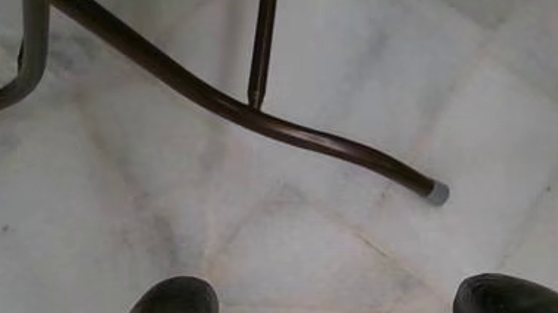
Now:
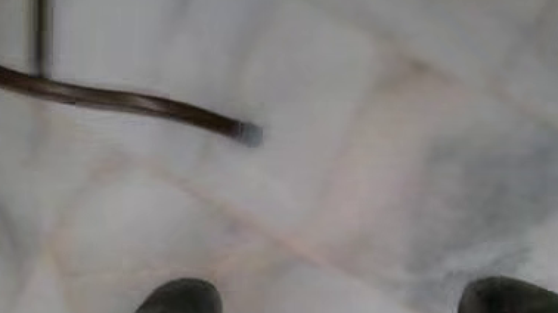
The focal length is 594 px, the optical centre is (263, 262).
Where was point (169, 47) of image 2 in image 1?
[354, 91]
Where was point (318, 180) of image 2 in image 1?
[497, 250]
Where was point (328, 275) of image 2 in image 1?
out of view
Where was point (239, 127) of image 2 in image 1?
[426, 183]
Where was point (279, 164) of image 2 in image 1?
[459, 227]
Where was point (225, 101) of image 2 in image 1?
[409, 154]
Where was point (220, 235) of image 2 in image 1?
[389, 289]
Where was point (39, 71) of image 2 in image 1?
[249, 102]
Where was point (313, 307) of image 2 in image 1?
out of view
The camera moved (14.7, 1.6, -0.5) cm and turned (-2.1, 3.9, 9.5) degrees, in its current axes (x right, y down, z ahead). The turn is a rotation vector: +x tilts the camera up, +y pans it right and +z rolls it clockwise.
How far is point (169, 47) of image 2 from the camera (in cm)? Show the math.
Same point in image 1: (354, 91)
Lens distortion: small
With the camera's turn undone = (354, 91) rotated by (2.1, -3.9, -9.5) degrees = (283, 59)
Shift in x = 283 - 169 = 114 px
Pixels from centre = 283 - 263 = 20 px
Depth = (focal length * move right - pixels from centre * move ahead) / shift = (594 * 14.7 - 20 * (-0.5)) / 114 = (8731.8 - (-10)) / 114 = 8741.8 / 114 = 76.7 cm
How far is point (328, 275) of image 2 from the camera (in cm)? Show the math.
Same point in image 1: out of view, so can't triangulate
Depth ~ 65.7 cm
